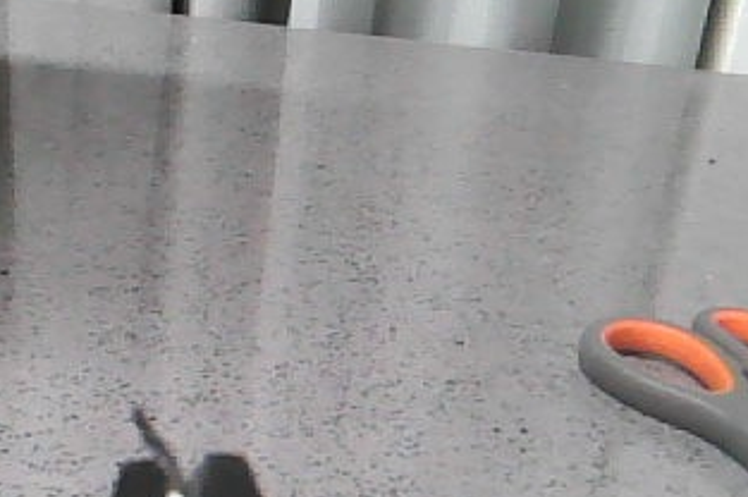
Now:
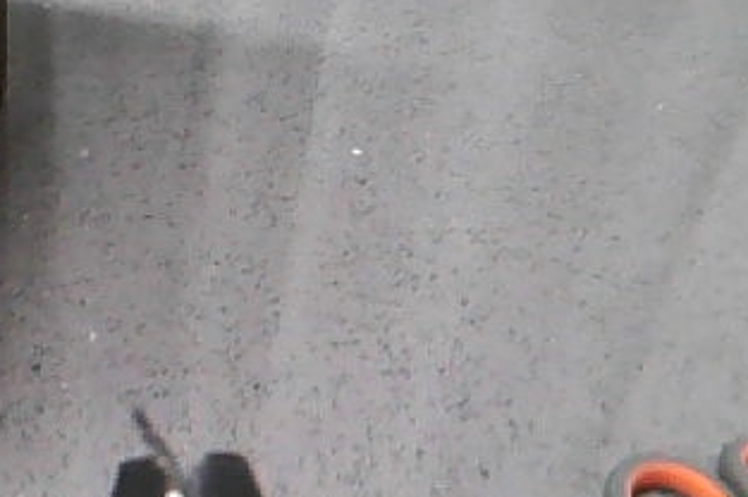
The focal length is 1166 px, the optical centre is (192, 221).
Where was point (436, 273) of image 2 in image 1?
[397, 221]
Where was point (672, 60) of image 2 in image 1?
[605, 101]
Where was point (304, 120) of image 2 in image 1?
[262, 131]
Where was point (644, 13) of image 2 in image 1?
[574, 74]
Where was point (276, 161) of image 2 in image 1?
[236, 154]
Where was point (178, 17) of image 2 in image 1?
[137, 71]
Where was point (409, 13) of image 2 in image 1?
[356, 72]
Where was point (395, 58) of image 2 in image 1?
[345, 97]
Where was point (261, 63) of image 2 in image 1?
[218, 98]
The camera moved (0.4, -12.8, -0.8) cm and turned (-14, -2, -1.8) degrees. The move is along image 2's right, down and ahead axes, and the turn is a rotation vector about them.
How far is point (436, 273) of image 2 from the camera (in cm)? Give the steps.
In image 1: (397, 221)
Lens distortion: small
Corrected for the turn = (397, 221) rotated by (14, 2, 1.8) degrees = (451, -63)
Parallax in y = -63 - 273 = -336 px
Pixels from centre = -63 - 221 = -284 px
Depth = (focal length * move down - pixels from centre * move ahead) / parallax = (1166 * (-12.8) - (-284) * (-0.8)) / (-336) = (-14924.8 - 227.2) / (-336) = -15152 / (-336) = 45.1 cm
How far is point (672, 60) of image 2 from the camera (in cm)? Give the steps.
In image 1: (605, 101)
Lens distortion: small
Corrected for the turn = (605, 101) rotated by (14, 2, 1.8) degrees = (685, -189)
Parallax in y = -189 - 60 = -249 px
Pixels from centre = -189 - 221 = -410 px
Depth = (focal length * move down - pixels from centre * move ahead) / parallax = (1166 * (-12.8) - (-410) * (-0.8)) / (-249) = (-14924.8 - 328) / (-249) = -15252.8 / (-249) = 61.3 cm
